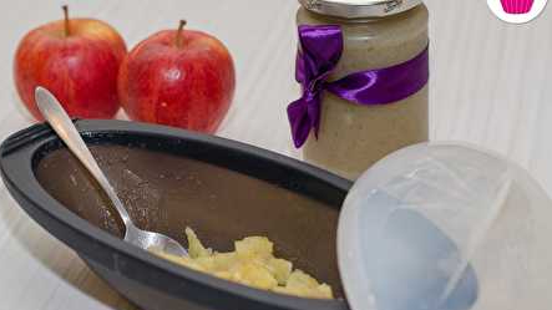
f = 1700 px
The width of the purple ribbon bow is 2.9 inches.
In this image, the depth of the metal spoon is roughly 37.7 inches.
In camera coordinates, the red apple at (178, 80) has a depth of 42.3 inches.
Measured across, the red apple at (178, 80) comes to 2.9 inches.
